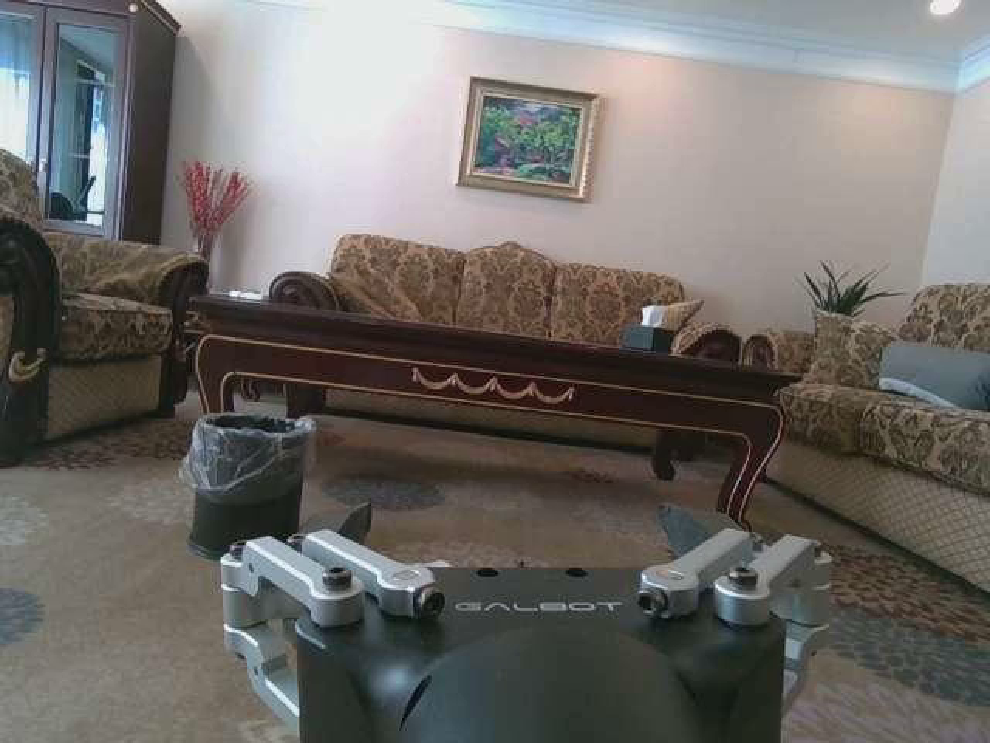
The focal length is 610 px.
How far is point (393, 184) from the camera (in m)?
3.637
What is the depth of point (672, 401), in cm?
167.0
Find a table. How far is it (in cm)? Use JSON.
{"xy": [495, 373], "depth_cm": 165.4}
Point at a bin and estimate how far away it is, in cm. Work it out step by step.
Location: (249, 482)
Opposite edges: (192, 483), (301, 491)
Apparent size = sqrt((301 - 192)**2 + (491 - 483)**2) = 109 px
Real size ~ 21.0 cm
Distance = focal length * real size / apparent size = 610 * 21.0 / 109 = 117.5 cm
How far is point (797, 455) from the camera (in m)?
2.266
